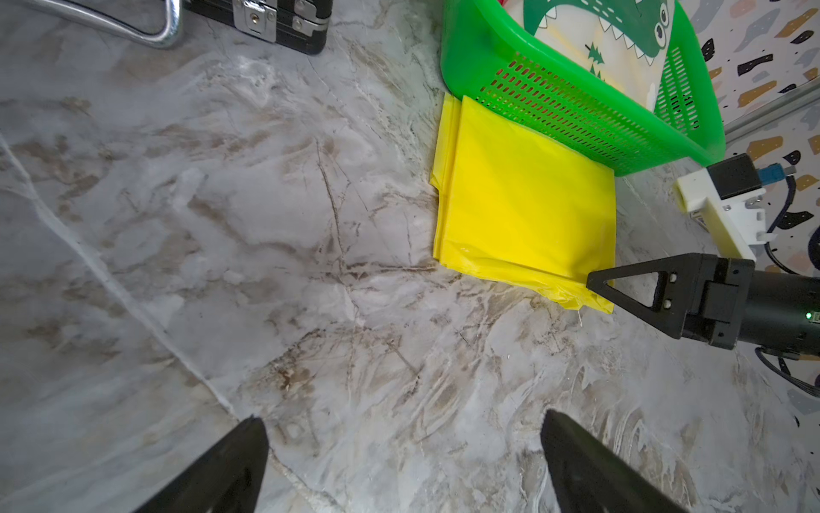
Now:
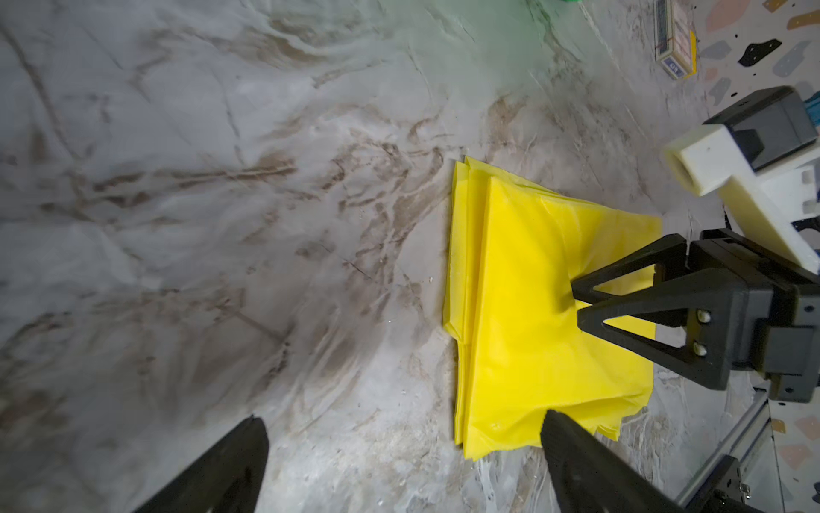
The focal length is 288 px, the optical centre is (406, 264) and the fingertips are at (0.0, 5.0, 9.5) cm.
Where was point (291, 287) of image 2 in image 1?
[425, 341]
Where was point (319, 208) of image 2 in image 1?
[445, 294]
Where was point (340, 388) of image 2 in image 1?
[444, 418]
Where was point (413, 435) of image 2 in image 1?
[488, 473]
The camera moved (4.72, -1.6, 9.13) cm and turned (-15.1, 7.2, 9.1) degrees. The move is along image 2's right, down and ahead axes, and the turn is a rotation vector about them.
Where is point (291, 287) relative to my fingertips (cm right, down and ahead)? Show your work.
Same point in image 1: (425, 341)
Lens distortion: small
Without the rotation = (425, 341) rotated by (15.1, -7.2, -9.1) degrees = (394, 263)
Disparity in x = 394 − 291 = 103 px
Pixels from centre = 394 − 406 = -12 px
Depth = (focal length × move right − pixels from centre × move ahead) / disparity = (288 × 4.72 − (-12) × 9.13) / 103 = (1359.36 − (-109.56)) / 103 = 1468.92 / 103 = 14.3 cm
Right of the camera = (x − centre x) × depth / focal length = (291 − 406) × 14.3 / 288 = -5.7 cm
Down from the camera = (y − centre y) × depth / focal length = (287 − 264) × 14.3 / 288 = 1.1 cm
Offset = (right, down, depth) − fingertips = (-5.7, 1.1, 14.3) − (0.0, 5.0, 9.5) = (-5.7, -3.9, 4.8) cm
Would the fingertips close on that exact spot? no
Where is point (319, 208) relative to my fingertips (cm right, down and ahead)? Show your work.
Same point in image 1: (445, 294)
Lens distortion: small
Without the rotation = (445, 294) rotated by (15.1, -7.2, -9.1) degrees = (407, 214)
Disparity in x = 407 − 319 = 88 px
Pixels from centre = 407 − 406 = 1 px
Depth = (focal length × move right − pixels from centre × move ahead) / disparity = (288 × 4.72 − 1 × 9.13) / 88 = (1359.36 − 9.13) / 88 = 1350.23 / 88 = 15.3 cm
Right of the camera ≈ -4.6 cm
Down from the camera ≈ -2.8 cm
Offset = (right, down, depth) − fingertips = (-4.6, -2.8, 15.3) − (0.0, 5.0, 9.5) = (-4.6, -7.8, 5.8) cm
Would the fingertips close on that exact spot? no
